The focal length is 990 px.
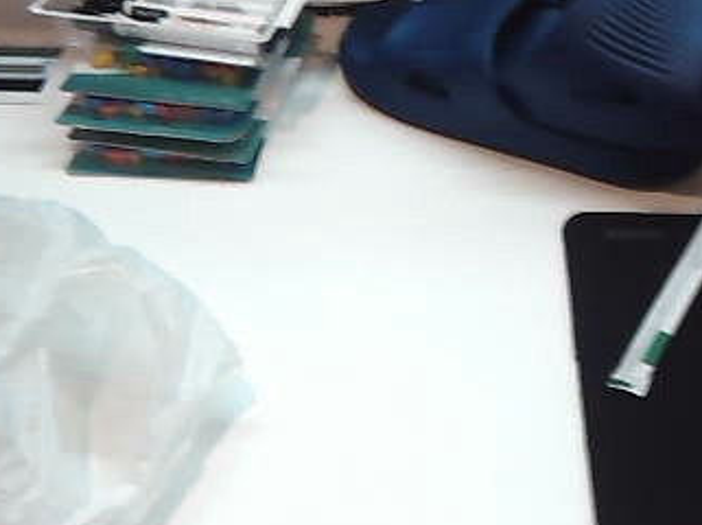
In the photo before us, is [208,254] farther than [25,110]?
No

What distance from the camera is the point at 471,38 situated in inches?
25.78

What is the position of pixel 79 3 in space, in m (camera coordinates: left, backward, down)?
(0.186, -0.693, -0.177)

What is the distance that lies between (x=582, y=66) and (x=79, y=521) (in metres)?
0.39

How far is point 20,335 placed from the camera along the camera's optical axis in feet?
1.52

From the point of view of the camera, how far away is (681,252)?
58.1 cm

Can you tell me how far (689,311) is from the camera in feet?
1.79

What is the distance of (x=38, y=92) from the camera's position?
2.464ft

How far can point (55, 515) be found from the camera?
441 millimetres

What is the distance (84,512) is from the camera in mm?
450

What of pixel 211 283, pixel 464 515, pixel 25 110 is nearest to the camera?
pixel 464 515

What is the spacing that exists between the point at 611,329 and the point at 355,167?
0.21 meters

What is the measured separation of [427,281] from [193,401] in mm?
172

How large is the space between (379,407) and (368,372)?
0.080 feet

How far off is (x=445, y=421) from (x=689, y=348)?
0.14m

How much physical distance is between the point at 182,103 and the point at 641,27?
11.57 inches

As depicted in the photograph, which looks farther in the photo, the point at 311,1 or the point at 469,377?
the point at 311,1

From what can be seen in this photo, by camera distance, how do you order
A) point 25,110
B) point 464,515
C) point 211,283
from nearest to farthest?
point 464,515
point 211,283
point 25,110

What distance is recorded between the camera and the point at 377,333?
1.818 ft

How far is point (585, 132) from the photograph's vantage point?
0.62 meters

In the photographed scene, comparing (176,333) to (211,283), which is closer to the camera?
(176,333)

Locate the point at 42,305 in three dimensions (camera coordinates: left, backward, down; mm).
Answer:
(145, -470, 20)

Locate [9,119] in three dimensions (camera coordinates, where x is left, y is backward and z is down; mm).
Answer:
(246, -729, -103)
